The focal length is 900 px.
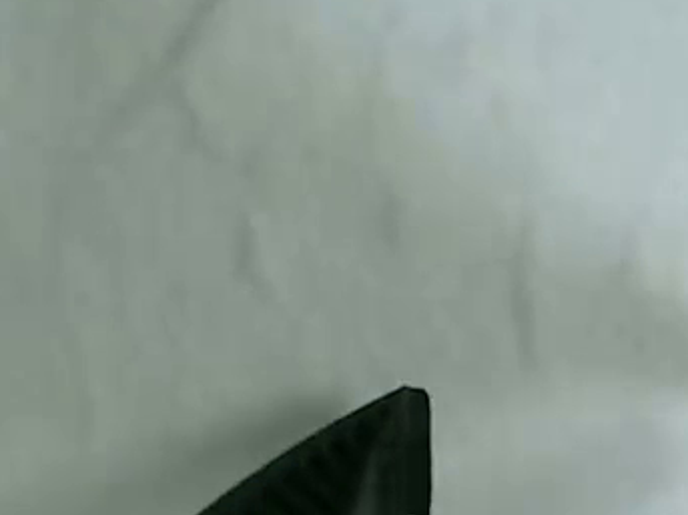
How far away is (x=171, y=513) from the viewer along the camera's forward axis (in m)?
0.137

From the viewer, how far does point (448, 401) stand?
134mm

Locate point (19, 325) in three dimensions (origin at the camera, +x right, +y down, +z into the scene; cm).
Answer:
(-4.6, 1.0, 13.9)

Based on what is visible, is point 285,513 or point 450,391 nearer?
point 285,513

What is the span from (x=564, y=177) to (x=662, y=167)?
0.049ft

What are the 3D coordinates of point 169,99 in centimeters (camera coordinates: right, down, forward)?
(-2.5, -2.3, 13.7)

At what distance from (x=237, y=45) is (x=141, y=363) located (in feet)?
0.159

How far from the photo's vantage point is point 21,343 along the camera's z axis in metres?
0.139

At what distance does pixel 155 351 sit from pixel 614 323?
0.068 meters

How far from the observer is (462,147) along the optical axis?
0.134 meters

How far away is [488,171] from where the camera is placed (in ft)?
0.438

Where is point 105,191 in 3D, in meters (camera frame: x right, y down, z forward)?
(-0.034, -0.009, 0.138)

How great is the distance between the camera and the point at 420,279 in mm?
134

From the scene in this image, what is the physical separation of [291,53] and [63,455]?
0.221ft

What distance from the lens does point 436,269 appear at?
5.28 inches

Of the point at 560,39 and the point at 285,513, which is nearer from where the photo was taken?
the point at 285,513

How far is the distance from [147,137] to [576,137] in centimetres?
6.3

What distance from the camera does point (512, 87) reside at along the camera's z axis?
13.3cm

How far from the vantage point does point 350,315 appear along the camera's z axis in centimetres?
13.5

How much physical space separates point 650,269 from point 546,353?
0.020 meters
